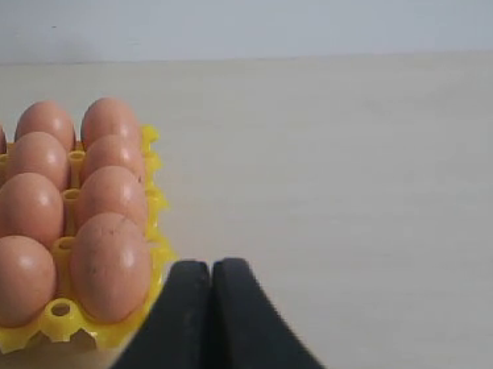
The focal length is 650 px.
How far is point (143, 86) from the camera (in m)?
0.657
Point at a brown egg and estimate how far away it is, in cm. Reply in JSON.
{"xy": [13, 274], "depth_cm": 32.2}
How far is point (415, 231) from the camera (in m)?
0.452
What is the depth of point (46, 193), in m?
0.375
